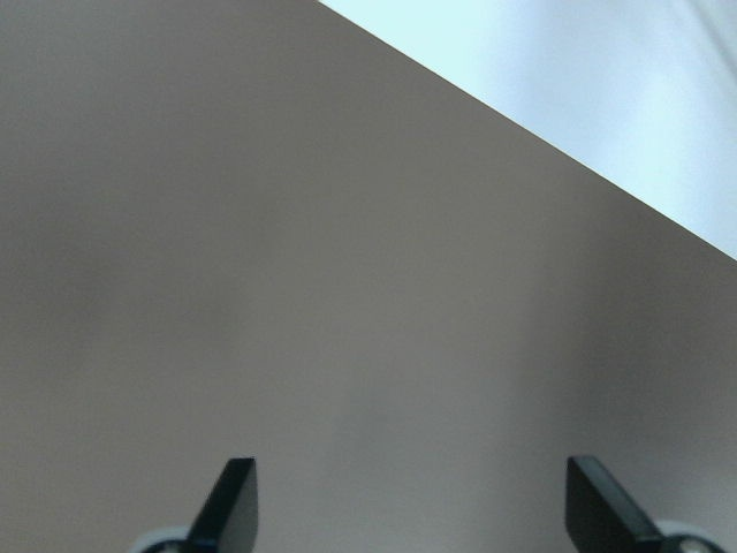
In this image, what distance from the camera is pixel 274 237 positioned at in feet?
0.855

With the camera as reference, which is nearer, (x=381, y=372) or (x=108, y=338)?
(x=108, y=338)

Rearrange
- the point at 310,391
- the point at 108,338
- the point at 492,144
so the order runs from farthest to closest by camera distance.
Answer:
the point at 492,144 → the point at 310,391 → the point at 108,338

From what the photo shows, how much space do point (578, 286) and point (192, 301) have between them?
255 mm

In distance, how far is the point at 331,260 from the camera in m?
0.270

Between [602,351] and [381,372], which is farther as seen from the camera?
[602,351]

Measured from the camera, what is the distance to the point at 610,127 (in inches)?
17.02

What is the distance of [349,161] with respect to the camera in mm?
290

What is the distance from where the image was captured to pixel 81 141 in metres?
0.242

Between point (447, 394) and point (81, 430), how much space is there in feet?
0.590

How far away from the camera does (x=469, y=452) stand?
29.6 cm

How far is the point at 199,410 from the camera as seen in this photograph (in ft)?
0.761

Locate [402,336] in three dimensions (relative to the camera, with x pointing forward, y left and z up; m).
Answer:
(0.286, -0.017, -0.033)

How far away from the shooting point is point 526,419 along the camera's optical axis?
320 millimetres

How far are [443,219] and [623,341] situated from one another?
172 mm

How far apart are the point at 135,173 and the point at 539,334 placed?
0.250m

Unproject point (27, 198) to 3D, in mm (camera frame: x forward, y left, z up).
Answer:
(226, 146, 32)

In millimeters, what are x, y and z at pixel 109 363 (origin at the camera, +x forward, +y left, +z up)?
(223, 109, -37)

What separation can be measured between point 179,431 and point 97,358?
0.149 feet

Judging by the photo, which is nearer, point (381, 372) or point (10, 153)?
point (10, 153)

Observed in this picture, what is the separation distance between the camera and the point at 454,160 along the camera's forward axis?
0.322 metres

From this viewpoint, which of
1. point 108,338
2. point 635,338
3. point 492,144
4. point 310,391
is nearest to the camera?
point 108,338
